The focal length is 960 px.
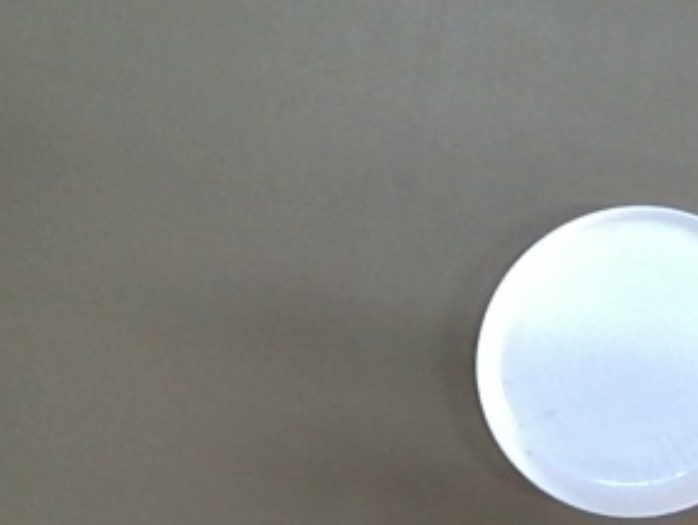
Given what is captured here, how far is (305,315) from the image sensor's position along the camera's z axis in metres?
0.585

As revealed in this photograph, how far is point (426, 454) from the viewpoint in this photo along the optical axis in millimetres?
582

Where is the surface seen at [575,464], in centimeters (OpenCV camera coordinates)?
(13.7, 12.2, 56.3)

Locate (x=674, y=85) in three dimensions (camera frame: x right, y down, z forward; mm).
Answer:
(186, -101, 540)

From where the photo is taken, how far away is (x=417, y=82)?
22.15 inches

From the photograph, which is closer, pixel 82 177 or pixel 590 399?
pixel 590 399

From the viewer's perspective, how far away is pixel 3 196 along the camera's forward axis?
1.993 feet

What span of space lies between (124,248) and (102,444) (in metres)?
0.125

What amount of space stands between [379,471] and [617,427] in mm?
148

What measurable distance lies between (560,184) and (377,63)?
0.416ft

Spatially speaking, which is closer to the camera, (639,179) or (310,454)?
(639,179)

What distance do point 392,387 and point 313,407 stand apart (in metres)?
0.051

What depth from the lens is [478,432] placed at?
575 millimetres

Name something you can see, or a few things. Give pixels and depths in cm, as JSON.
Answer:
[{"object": "white round plate", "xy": [634, 362], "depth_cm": 55.2}]

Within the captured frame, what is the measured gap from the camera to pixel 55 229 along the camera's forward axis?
23.80 inches

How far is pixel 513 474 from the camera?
1.886 ft

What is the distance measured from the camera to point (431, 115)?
0.563 meters
